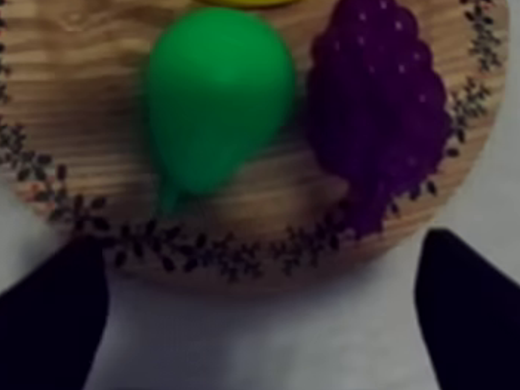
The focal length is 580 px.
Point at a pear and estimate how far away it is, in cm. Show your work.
Location: (221, 70)
Endpoints: (209, 7), (231, 175)
Span in the image = sqrt((231 - 209)^2 + (175 - 7)^2) = 169 px
Real span ≈ 7.0 cm
Depth = focal length * real span / span in the image = 580 * 7.0 / 169 = 24.0 cm
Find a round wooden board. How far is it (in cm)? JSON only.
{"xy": [62, 12], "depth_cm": 26.3}
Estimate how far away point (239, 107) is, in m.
0.230
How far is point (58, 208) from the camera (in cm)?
24.4
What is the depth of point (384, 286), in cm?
28.2
